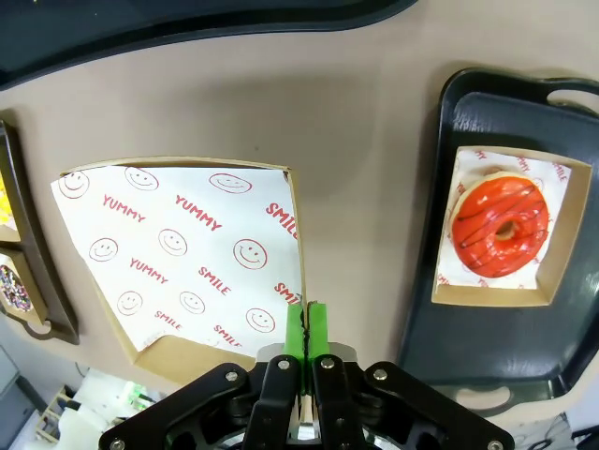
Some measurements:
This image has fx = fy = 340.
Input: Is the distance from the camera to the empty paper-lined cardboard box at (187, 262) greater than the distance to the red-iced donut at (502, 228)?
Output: no
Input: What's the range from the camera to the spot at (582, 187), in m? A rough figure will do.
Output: 0.22 meters
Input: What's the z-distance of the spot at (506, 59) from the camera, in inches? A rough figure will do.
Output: 8 inches
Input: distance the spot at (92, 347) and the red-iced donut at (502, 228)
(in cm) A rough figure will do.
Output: 63 centimeters
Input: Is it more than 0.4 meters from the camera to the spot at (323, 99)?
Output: no
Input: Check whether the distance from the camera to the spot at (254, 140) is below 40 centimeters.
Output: yes
